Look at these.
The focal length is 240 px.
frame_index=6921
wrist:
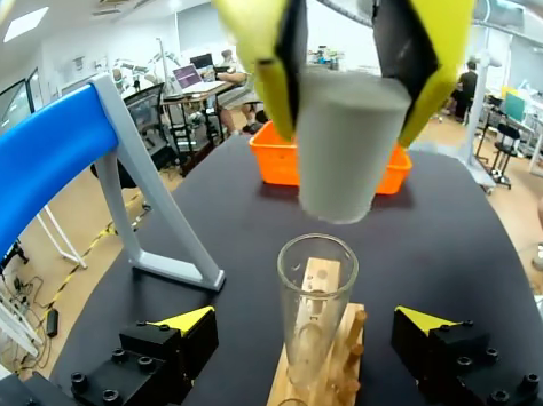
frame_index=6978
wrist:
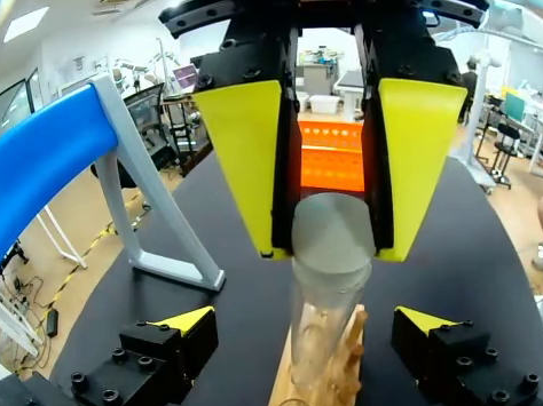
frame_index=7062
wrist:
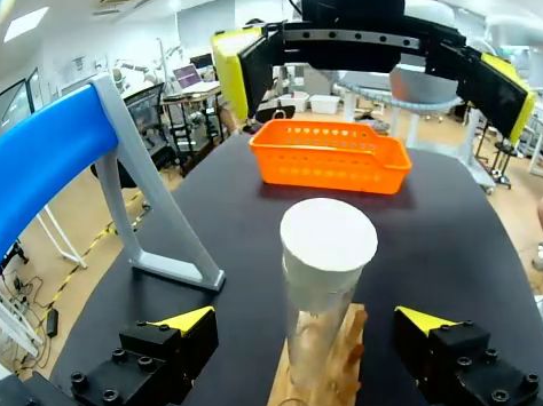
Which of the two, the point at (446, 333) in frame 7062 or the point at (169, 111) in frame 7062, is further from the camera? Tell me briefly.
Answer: The point at (169, 111) in frame 7062.
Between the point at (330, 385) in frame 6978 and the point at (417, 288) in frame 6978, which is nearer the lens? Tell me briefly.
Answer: Looks like the point at (330, 385) in frame 6978.
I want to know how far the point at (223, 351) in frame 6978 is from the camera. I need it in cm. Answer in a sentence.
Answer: It's roughly 22.5 centimeters from the lens.
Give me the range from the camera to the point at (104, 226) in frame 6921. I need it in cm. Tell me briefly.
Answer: Roughly 175.0 centimeters.
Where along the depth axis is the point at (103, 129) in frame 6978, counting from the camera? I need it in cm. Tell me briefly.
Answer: About 17.0 centimeters.
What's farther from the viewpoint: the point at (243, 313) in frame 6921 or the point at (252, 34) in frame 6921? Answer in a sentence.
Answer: I'd go with the point at (243, 313) in frame 6921.
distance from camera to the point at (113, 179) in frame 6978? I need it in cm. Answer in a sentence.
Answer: The depth is 24.1 centimeters.
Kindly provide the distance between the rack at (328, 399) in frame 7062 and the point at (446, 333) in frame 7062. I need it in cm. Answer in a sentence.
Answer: It comes to 17.1 centimeters.
